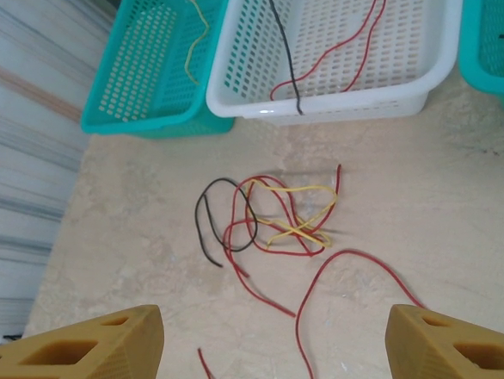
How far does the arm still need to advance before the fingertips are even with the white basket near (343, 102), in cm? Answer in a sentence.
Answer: Looking down the gripper's axis, the fingertips are behind the white basket near (343, 102) by 24.5 cm.
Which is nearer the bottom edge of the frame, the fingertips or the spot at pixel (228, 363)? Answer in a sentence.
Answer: The spot at pixel (228, 363) is closer to the bottom edge than the fingertips.
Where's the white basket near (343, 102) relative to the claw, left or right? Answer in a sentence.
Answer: With respect to the fingers, the white basket near (343, 102) is located on the right.
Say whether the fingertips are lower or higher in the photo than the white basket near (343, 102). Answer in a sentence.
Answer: In the photo, the fingertips appear lower than the white basket near (343, 102).
